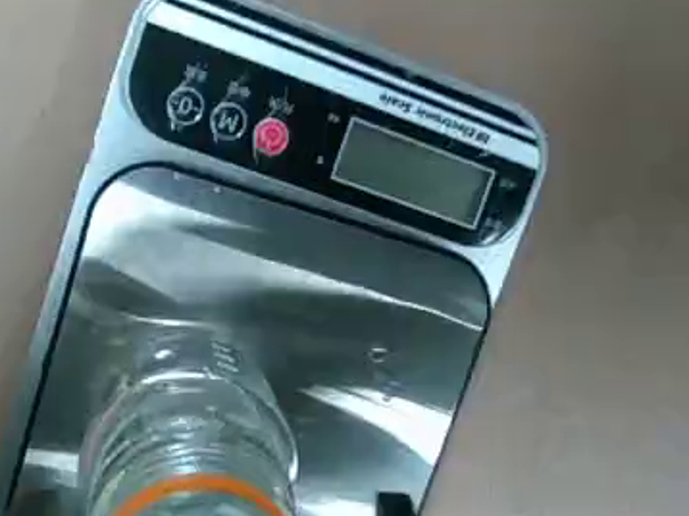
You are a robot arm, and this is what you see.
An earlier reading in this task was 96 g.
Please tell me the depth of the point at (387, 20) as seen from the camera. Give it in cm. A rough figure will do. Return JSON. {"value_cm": 26}
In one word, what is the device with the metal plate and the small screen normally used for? Weighing
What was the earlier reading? 96 g
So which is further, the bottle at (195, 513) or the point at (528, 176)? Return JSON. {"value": "point at (528, 176)"}
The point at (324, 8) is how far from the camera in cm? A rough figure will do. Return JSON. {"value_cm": 26}
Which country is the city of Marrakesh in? Morocco
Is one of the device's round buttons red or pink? Yes, one is.
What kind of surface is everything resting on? It is all on a plain, light brownish surface.
